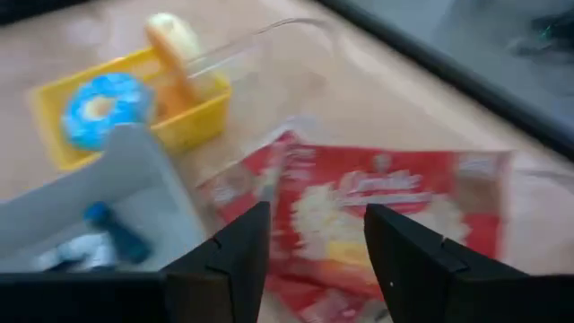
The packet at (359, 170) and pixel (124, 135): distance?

The 3D distance between the packet at (359, 170) and pixel (124, 135) comes to 17.6 cm.

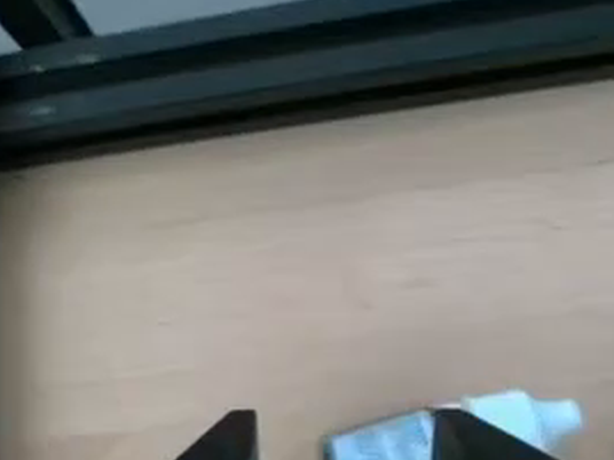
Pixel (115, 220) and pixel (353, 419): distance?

The 3D distance between pixel (115, 220) and pixel (353, 419) comes to 7.4 cm.

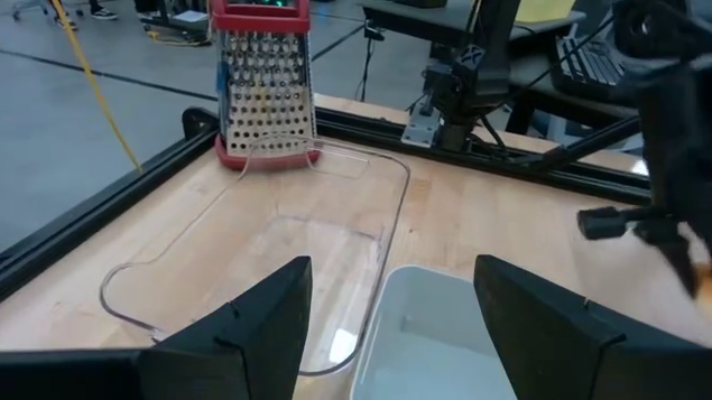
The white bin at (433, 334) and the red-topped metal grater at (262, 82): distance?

The 3D distance between the white bin at (433, 334) and the red-topped metal grater at (262, 82) comes to 35.7 cm.

